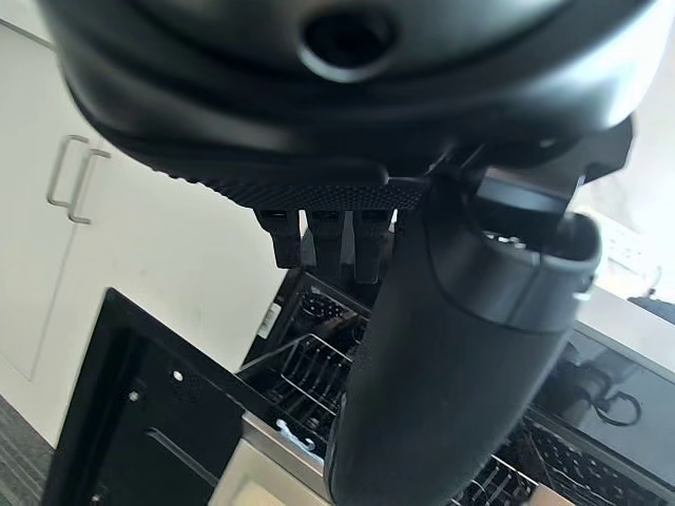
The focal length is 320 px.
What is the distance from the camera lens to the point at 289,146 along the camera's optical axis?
0.050m

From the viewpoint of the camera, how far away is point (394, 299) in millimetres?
70

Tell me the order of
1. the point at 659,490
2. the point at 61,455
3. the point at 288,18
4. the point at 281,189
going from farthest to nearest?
the point at 659,490 > the point at 61,455 > the point at 281,189 > the point at 288,18

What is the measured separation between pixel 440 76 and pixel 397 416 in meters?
0.069

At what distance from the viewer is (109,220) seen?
1.843ft

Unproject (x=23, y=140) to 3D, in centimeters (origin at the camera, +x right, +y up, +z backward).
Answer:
(-64.0, 24.6, -60.8)

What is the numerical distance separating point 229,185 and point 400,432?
0.224ft

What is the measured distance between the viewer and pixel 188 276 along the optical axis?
1.707 feet

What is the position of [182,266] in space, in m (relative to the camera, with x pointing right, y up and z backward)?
(-0.278, 0.002, -0.522)

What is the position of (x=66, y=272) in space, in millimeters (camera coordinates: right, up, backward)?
(-537, -9, -598)

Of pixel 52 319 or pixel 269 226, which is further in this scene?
pixel 52 319

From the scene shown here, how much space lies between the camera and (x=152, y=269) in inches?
21.24

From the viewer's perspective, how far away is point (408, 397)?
7.2 cm

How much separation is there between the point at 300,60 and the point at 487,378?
6.4cm

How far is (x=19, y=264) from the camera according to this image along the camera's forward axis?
63.5 cm

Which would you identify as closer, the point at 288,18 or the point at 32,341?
the point at 288,18

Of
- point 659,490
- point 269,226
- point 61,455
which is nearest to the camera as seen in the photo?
point 269,226

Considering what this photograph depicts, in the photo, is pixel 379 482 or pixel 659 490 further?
pixel 659 490

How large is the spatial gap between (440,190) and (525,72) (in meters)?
0.022

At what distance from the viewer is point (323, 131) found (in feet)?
0.159

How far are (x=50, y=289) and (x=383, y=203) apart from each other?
2.634 ft

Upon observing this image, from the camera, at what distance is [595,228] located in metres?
0.056

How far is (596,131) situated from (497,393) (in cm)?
5.0
